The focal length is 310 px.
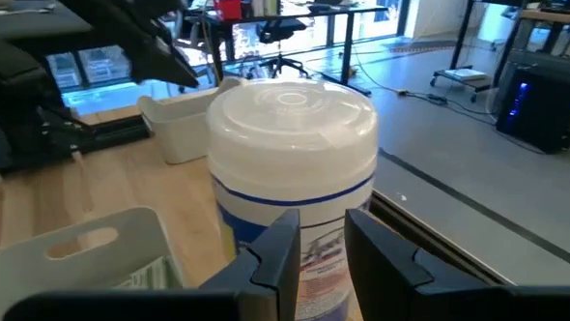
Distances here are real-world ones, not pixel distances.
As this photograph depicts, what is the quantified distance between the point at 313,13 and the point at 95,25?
255.5 cm

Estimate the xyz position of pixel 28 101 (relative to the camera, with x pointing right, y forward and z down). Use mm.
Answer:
(-390, 489, -90)

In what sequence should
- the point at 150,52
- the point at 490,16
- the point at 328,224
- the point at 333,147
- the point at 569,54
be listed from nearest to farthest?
the point at 333,147, the point at 328,224, the point at 150,52, the point at 569,54, the point at 490,16

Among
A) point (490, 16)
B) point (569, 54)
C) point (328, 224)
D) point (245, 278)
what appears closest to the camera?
point (245, 278)

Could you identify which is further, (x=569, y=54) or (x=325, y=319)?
(x=569, y=54)

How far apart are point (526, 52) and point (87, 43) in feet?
10.635

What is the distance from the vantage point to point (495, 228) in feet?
5.462

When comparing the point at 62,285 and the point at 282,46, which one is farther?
the point at 282,46

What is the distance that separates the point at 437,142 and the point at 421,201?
82.4cm

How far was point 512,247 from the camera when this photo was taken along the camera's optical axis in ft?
5.092

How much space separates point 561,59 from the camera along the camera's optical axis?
243.5 cm

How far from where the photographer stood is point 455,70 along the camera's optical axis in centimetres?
343.3

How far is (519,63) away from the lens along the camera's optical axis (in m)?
2.665

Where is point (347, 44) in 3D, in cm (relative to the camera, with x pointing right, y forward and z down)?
(67.0, 335.3, -123.7)

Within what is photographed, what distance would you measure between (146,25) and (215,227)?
27.5 cm

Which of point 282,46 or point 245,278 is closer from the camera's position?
point 245,278

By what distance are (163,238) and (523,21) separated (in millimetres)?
3690

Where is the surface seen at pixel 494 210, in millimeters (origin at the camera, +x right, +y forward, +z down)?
(1236, 1786, 294)

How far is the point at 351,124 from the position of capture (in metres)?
0.168

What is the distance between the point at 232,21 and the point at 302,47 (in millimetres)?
1720

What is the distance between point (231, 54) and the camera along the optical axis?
10.222 feet

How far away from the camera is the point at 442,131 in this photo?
8.640ft

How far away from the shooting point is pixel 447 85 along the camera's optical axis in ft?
11.704
